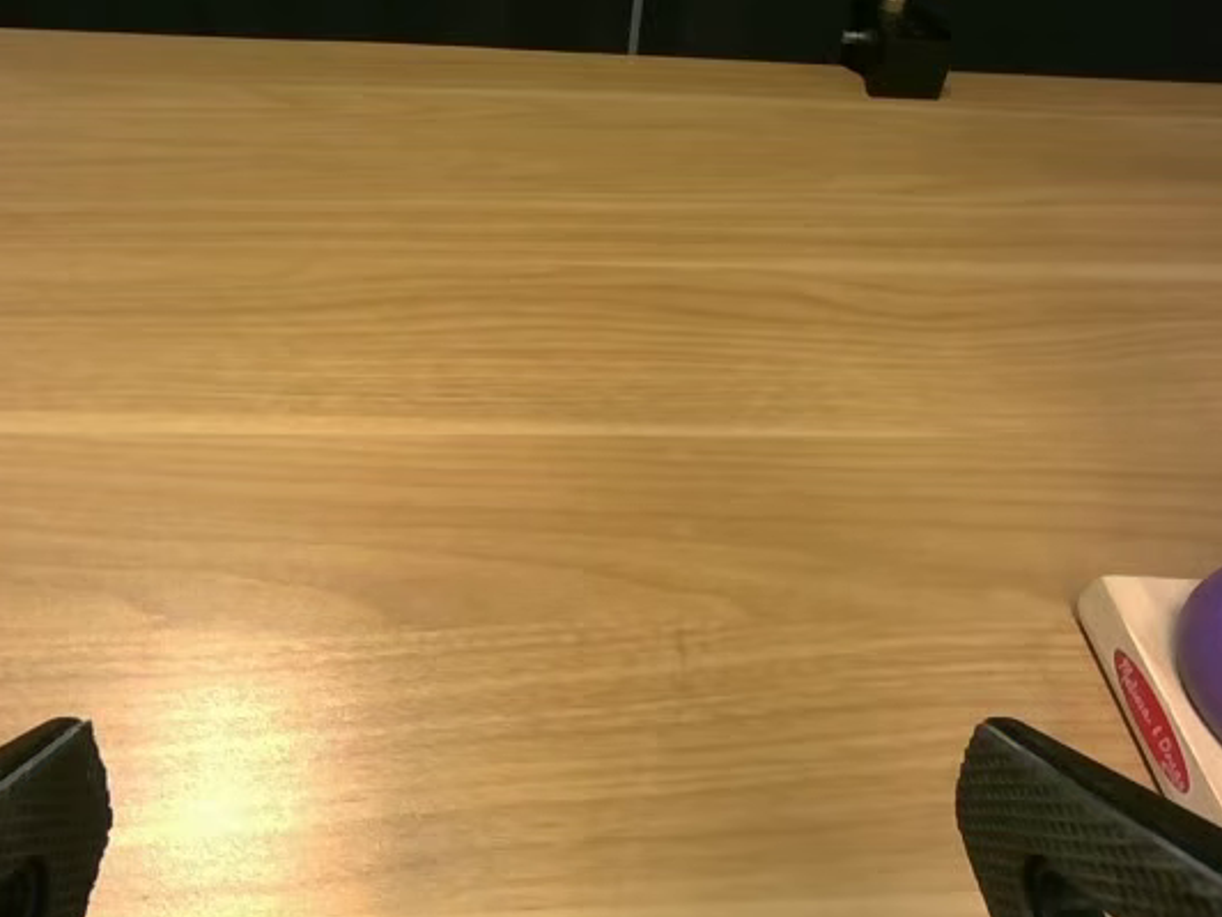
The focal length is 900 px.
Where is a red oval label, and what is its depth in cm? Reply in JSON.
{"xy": [1156, 731], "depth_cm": 22.9}
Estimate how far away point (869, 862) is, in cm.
21.0
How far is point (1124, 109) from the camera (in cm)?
55.8
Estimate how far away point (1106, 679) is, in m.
0.25
